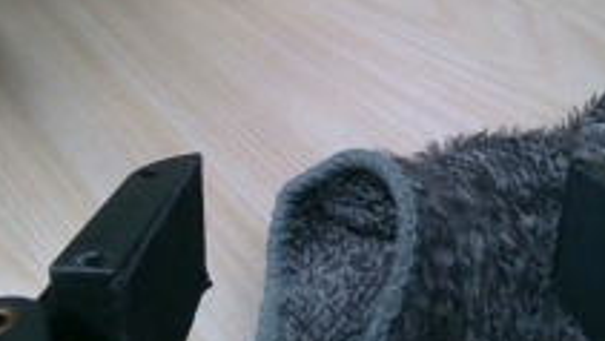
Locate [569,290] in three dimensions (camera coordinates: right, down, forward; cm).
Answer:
(4.1, 1.9, 9.5)

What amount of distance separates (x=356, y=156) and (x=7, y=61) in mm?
170

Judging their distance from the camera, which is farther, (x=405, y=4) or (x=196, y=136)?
(x=405, y=4)

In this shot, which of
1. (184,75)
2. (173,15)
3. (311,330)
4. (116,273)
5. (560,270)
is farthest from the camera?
(173,15)

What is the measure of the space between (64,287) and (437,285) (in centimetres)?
7.0

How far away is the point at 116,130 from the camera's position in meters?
0.205

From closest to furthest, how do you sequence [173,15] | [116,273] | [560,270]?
[116,273], [560,270], [173,15]

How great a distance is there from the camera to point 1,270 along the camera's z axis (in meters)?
0.178

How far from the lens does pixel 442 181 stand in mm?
132

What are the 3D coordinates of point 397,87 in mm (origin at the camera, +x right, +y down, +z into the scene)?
(30, -26, 196)

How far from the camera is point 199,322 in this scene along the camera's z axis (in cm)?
15.8

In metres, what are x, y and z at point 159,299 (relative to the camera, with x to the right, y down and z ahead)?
(-0.018, 0.016, 0.079)

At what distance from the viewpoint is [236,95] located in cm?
20.6

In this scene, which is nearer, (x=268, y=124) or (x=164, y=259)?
(x=164, y=259)

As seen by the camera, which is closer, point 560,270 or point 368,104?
point 560,270

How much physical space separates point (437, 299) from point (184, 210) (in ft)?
0.170

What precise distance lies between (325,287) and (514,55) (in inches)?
4.32

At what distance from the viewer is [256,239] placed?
6.71 inches

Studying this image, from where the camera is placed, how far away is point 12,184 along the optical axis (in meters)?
0.198

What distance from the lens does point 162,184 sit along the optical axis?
0.088 meters

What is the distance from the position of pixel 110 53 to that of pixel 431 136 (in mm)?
124

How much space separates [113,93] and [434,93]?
0.109 meters

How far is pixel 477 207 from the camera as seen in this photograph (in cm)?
13.3
